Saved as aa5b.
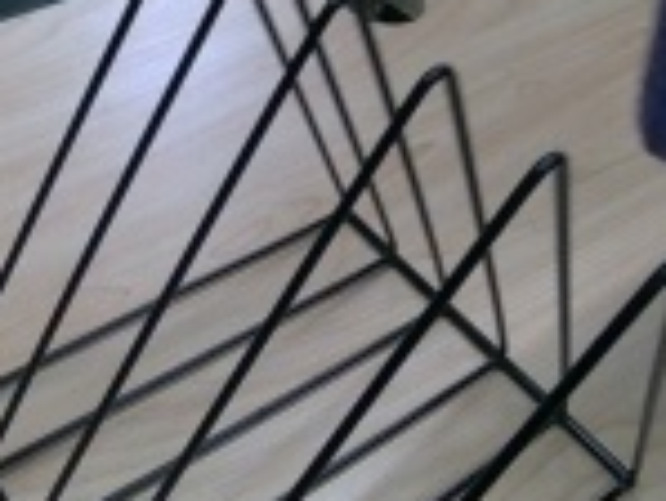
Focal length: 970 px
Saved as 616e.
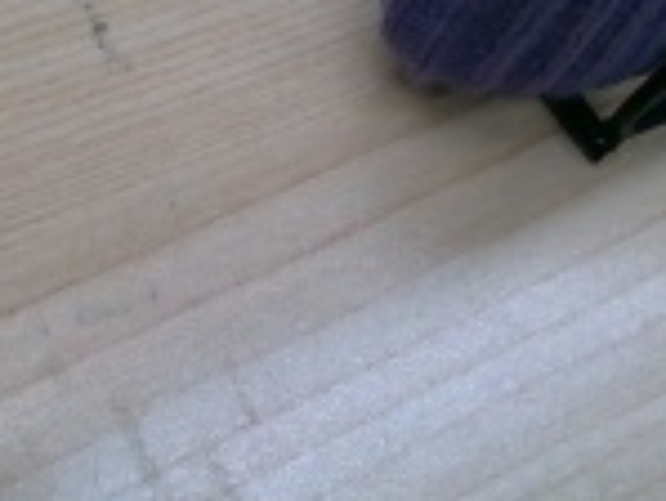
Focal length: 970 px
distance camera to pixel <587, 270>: 6 inches
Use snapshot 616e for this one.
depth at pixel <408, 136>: 6 inches
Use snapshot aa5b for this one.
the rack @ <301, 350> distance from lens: 15 inches
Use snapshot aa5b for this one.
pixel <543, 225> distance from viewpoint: 18 inches
